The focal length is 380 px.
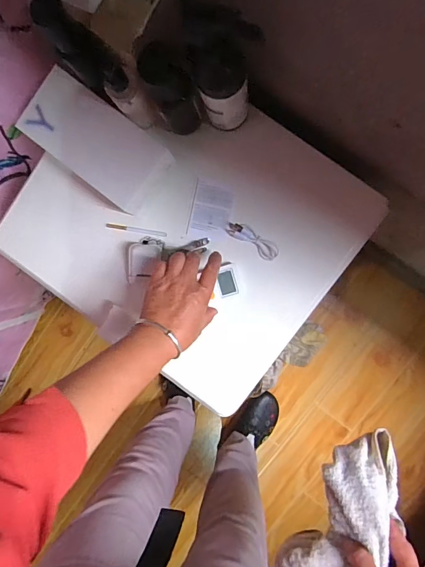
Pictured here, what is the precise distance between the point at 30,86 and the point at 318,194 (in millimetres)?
406

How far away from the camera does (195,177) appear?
52.3 centimetres

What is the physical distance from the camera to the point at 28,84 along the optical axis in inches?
19.39

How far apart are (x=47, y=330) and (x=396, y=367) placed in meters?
0.95

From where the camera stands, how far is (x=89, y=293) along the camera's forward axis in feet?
1.81

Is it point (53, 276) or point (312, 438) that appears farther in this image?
point (312, 438)

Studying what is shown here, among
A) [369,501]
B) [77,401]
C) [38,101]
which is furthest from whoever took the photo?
[38,101]

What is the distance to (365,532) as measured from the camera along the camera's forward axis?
410mm

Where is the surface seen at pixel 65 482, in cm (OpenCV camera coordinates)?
(-11.9, 16.1, 30.6)

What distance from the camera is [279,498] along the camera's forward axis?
1020mm

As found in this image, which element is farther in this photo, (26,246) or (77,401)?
(26,246)

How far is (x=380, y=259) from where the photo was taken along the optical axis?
93.4 centimetres

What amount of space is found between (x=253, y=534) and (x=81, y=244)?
1.860 feet

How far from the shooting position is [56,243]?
1.788 ft

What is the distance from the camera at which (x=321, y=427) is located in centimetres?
102.7

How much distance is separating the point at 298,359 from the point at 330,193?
61.4 centimetres

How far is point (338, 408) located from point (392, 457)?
22.16 inches

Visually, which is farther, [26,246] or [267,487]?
[267,487]

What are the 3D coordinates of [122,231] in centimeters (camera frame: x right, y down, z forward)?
(-12.9, -7.5, 54.1)

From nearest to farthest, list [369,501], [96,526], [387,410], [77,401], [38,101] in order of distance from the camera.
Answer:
[77,401], [369,501], [38,101], [96,526], [387,410]

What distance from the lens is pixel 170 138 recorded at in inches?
20.10

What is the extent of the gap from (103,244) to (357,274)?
68.7 cm

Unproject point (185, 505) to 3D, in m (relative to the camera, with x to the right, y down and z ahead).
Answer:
(-0.073, 0.593, 1.008)
